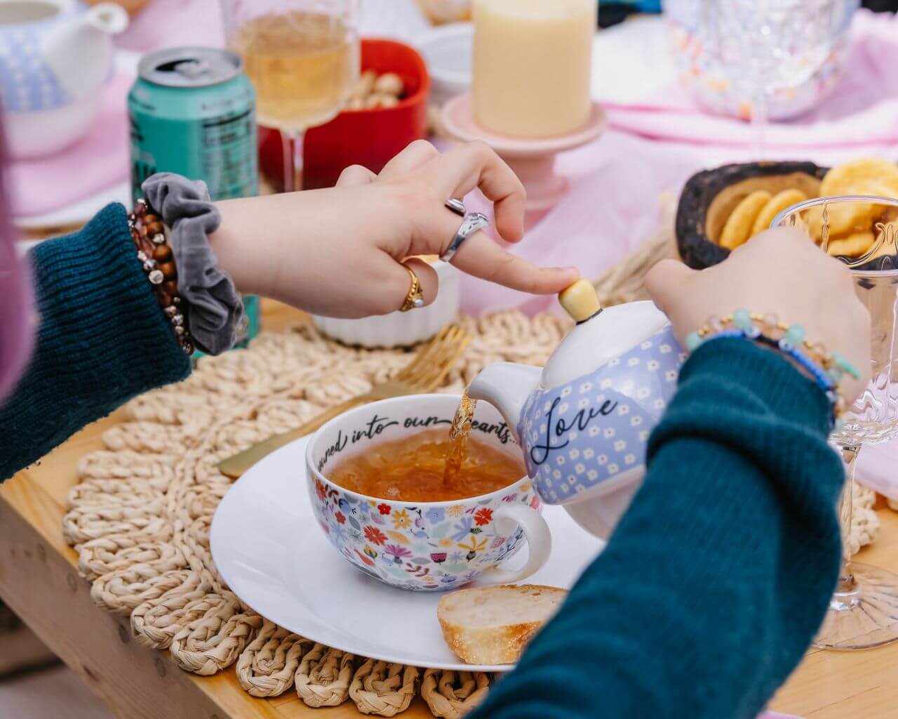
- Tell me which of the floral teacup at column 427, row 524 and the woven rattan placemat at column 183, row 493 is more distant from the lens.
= woven rattan placemat
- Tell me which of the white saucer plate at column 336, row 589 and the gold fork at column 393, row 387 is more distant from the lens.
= gold fork
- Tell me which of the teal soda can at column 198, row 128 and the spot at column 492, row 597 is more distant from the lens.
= teal soda can at column 198, row 128
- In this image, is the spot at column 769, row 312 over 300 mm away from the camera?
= Yes
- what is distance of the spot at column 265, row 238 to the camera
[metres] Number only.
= 0.686
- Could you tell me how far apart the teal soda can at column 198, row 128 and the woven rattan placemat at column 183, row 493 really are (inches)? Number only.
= 7.8
